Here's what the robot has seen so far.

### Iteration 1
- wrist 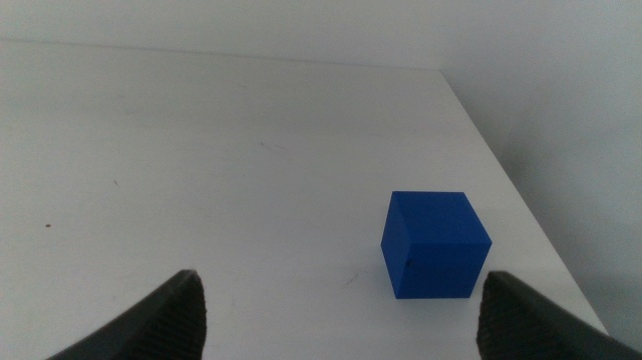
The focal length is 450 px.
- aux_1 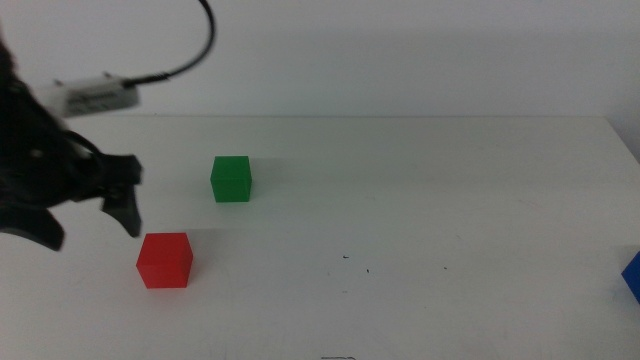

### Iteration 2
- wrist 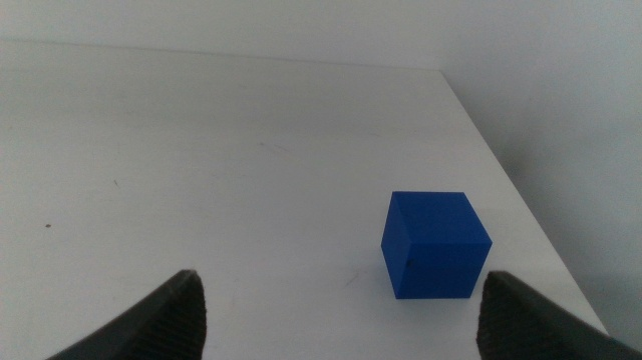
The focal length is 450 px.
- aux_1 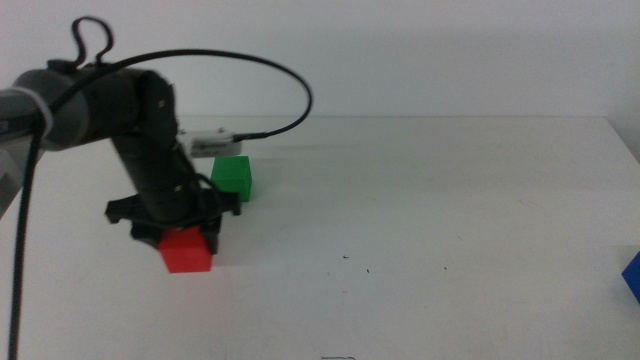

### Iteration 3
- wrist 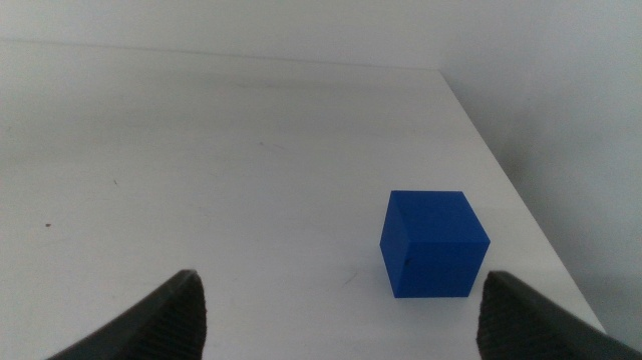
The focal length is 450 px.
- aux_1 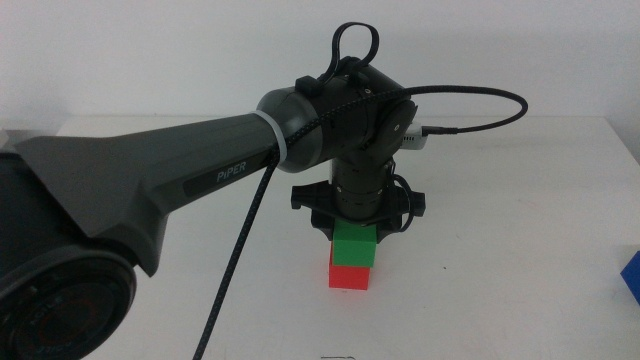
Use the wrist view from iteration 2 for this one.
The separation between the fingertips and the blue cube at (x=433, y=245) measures 16 cm.
